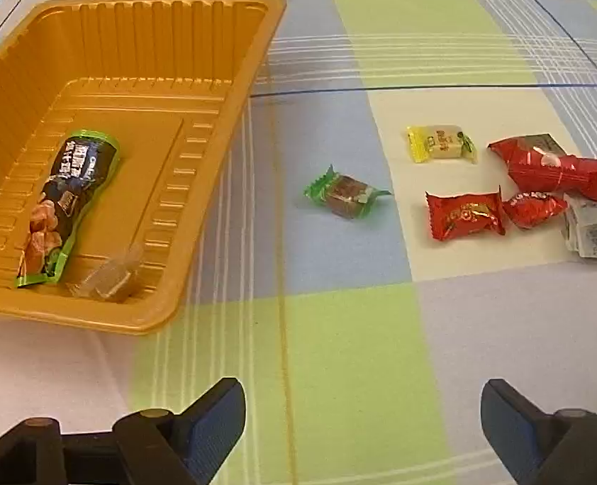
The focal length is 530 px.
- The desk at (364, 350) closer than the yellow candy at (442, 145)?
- Yes.
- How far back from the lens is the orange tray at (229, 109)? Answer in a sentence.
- It's roughly 276 millimeters from the lens.
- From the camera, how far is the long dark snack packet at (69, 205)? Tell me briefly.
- Close to 300 millimeters.
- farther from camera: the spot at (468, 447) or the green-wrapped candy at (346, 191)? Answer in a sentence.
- The green-wrapped candy at (346, 191) lies farther out.
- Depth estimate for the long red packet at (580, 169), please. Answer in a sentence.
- It's about 296 millimeters away.
